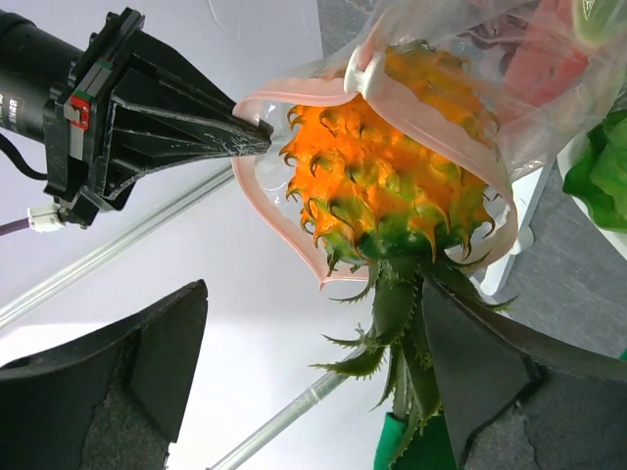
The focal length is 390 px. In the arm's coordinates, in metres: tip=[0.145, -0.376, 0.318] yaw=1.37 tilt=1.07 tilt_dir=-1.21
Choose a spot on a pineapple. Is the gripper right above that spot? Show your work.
Pineapple: pixel (392, 176)
Where the gripper would land: (383, 239)
Error right in the image ≈ -0.017 m (measured in the arm's xy plane; from this camera angle, the point appears right of the landing spot)
Error up in the image ≈ 0.009 m
Image right, in the arm's axes = (cos(yaw), sin(yaw)) = (cos(1.37), sin(1.37)) = (0.199, 0.980)
Image up, in the arm's axes = (-sin(yaw), cos(yaw)) = (-0.980, 0.199)
Move = error right × image right + error up × image up = -0.017 × (0.199, 0.980) + 0.009 × (-0.980, 0.199) = (-0.012, -0.015) m
Goal = tip + move = (0.145, -0.376) + (-0.012, -0.015) = (0.133, -0.391) m
Distance to move = √((-0.012)² + (-0.015)²) = 0.019 m
Lined up (within 0.02 m)? 0.019 < 0.02, so yes
